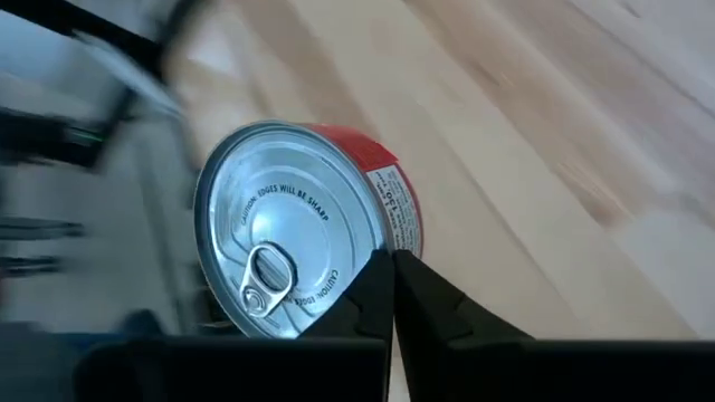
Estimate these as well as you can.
greater camera distance (point [619, 69], the lid at pixel [293, 228]): point [619, 69]
point [401, 274] distance from viewpoint: 87 mm
depth offset point [498, 39] relative to point [336, 250]: 153 mm
range to point [627, 17]: 226 mm
estimated depth of point [360, 181]: 110 mm
